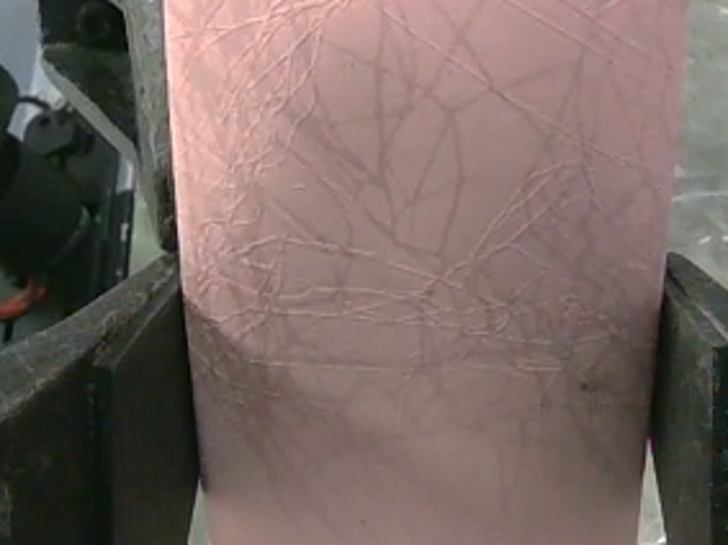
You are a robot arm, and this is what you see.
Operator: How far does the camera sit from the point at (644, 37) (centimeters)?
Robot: 10.7cm
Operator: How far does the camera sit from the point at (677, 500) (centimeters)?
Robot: 12.1cm
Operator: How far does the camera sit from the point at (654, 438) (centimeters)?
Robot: 13.3cm
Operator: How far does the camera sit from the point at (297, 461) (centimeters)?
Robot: 13.2cm
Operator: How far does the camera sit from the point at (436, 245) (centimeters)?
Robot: 11.6cm
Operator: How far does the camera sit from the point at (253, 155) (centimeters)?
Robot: 11.6cm
